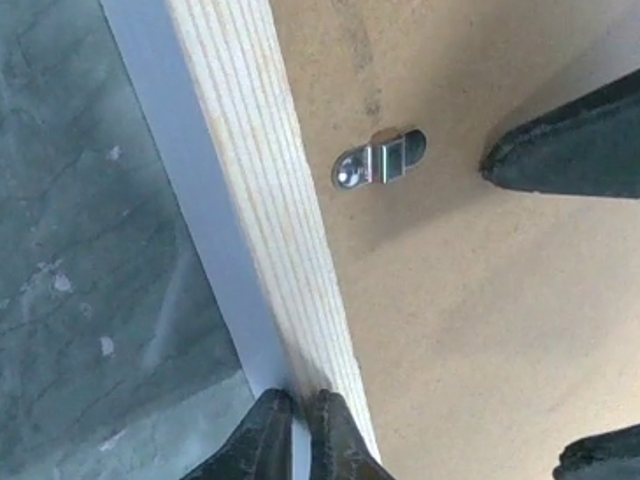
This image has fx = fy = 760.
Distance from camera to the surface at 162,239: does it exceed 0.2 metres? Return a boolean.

false

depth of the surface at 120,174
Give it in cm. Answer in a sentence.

Along the camera's viewing axis, the surface at 120,174 is 12.3 centimetres out.

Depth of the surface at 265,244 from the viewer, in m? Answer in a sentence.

The surface at 265,244 has a depth from the camera of 0.124 metres.

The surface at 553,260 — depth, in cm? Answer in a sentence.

From where the picture was taken, the surface at 553,260 is about 20.5 centimetres away.

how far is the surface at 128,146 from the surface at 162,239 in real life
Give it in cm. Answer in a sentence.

Measured in 3D, the distance from the surface at 162,239 to the surface at 128,146 is 1.8 centimetres.

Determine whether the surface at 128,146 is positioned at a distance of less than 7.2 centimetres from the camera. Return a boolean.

false

